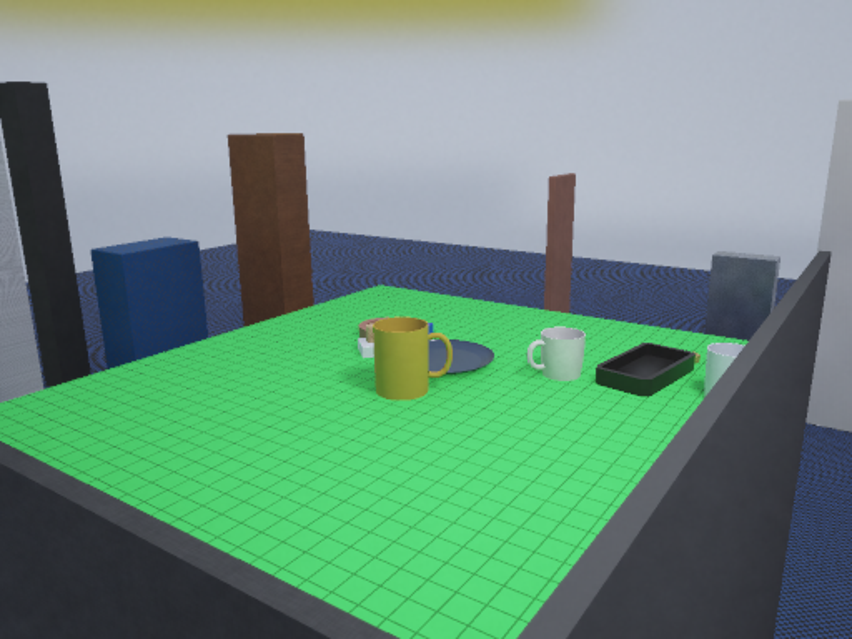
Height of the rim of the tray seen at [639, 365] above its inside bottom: 21 mm
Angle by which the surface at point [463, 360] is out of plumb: 88°
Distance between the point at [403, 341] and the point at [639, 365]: 446 mm
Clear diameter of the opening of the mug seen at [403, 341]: 86 mm
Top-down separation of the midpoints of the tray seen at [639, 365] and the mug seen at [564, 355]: 145 mm
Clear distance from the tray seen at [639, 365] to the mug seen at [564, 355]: 27 mm
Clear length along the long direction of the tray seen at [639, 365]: 171 mm
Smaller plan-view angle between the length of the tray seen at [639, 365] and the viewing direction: 44°
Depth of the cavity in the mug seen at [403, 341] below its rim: 110 mm
